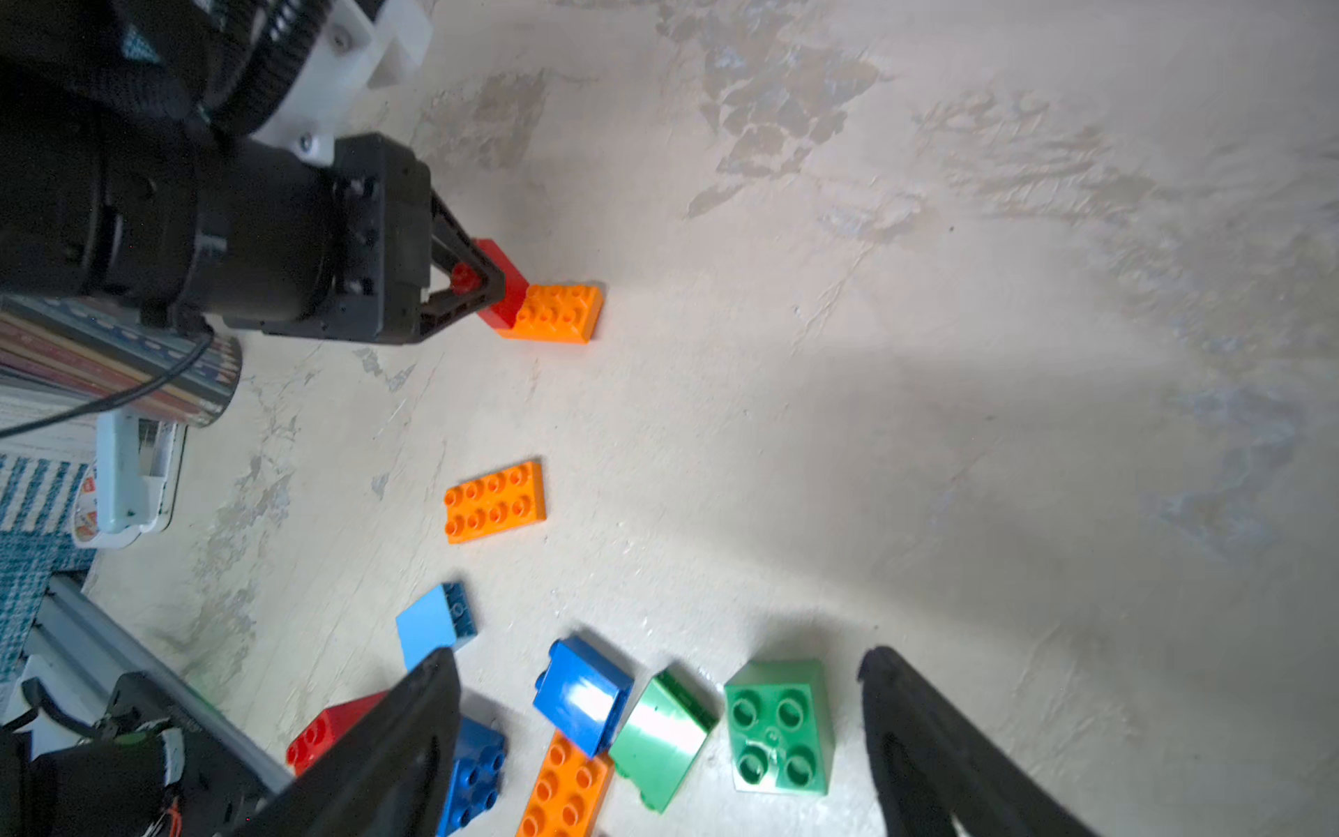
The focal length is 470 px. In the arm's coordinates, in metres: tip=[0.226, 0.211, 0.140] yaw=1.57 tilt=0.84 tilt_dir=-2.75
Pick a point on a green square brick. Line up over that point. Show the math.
Green square brick: pixel (779, 725)
Going straight down, the gripper lands at: (778, 624)
Error right in the image ≈ 0.005 m
Error up in the image ≈ -0.028 m
Image right, in the arm's axes = (cos(yaw), sin(yaw)) = (cos(1.57), sin(1.57)) = (0.001, 1.000)
Image up, in the arm's axes = (-sin(yaw), cos(yaw)) = (-1.000, 0.001)
Move = error right * image right + error up * image up = 0.005 * (0.001, 1.000) + (-0.028) * (-1.000, 0.001) = (0.028, 0.005) m
New position = tip + move = (0.226, 0.211) + (0.028, 0.005) = (0.254, 0.216) m
Length of the move = sqrt(0.028^2 + 0.005^2) = 0.028 m
Lined up before the move (within 0.02 m)? 0.028 >= 0.02, so no
